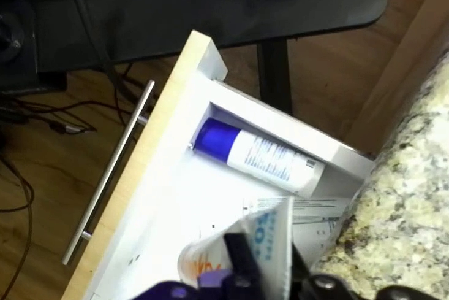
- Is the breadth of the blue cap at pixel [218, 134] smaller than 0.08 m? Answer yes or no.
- Yes
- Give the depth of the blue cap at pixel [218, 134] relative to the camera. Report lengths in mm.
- 424 mm.
